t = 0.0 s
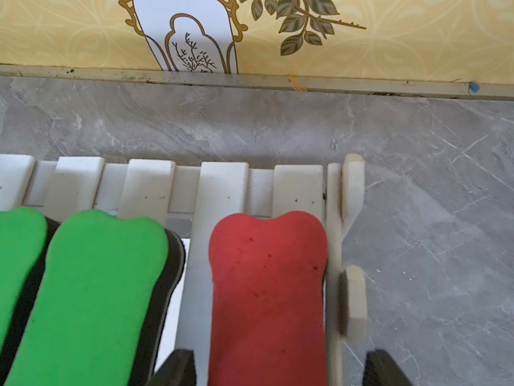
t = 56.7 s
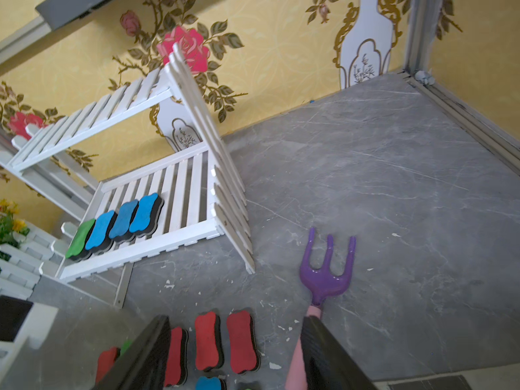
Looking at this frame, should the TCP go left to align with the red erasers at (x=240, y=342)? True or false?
false

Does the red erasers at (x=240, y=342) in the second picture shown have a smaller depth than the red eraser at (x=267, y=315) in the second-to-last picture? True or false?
false

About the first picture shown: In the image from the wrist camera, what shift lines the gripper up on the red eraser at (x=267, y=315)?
0.2 cm left / 1.2 cm up

